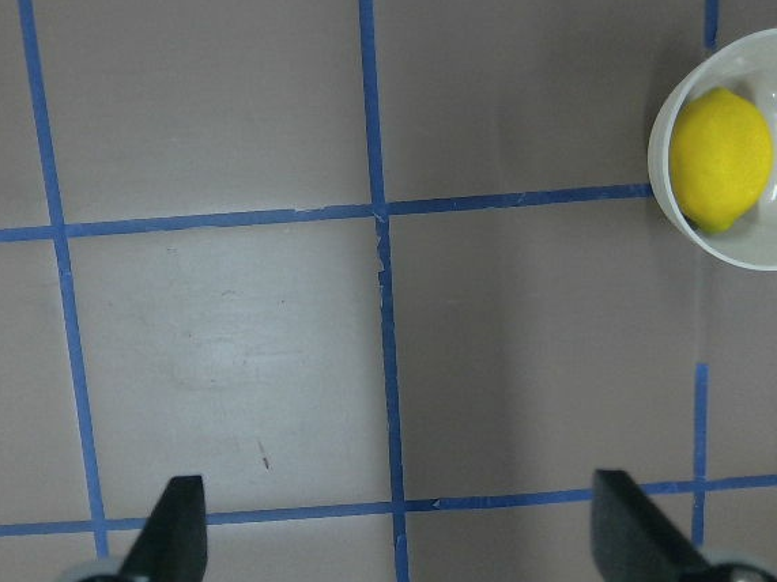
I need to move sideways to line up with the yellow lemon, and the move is 224 mm to the right.
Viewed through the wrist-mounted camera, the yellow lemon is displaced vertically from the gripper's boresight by 94 mm up.
